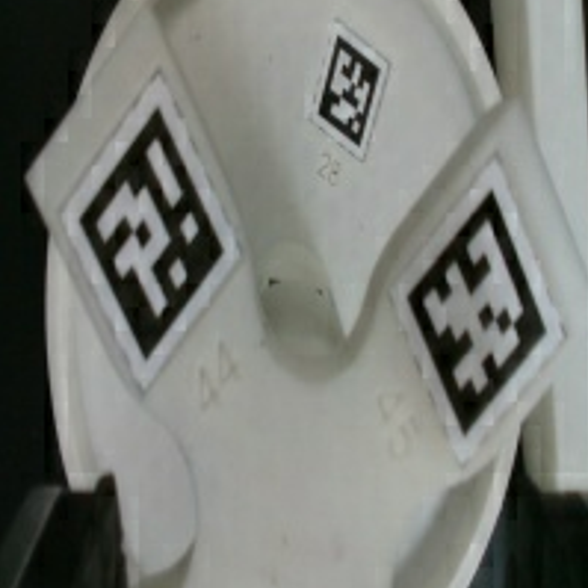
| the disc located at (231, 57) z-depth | 20 centimeters. |
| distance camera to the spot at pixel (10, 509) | 22 centimeters. |
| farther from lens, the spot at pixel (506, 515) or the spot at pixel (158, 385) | The spot at pixel (506, 515). |
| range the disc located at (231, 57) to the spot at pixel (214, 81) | 1 centimeter. |
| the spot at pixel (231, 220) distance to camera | 9 centimeters. |
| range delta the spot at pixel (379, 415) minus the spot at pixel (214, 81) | -10 centimeters. |
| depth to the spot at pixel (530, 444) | 21 centimeters. |
